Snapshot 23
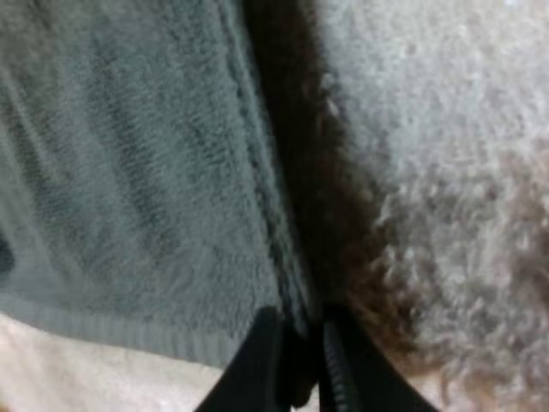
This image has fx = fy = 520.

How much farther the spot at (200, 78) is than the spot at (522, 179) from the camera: four centimetres.
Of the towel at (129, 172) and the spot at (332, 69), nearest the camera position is the spot at (332, 69).
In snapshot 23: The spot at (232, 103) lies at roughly twelve centimetres from the camera.
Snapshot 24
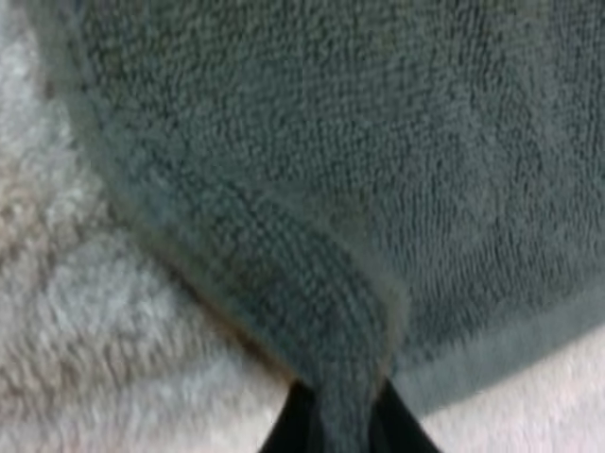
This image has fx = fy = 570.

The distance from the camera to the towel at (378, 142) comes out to thirteen centimetres.
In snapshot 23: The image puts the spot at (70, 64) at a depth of sixteen centimetres.
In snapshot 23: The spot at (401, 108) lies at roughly ten centimetres from the camera.
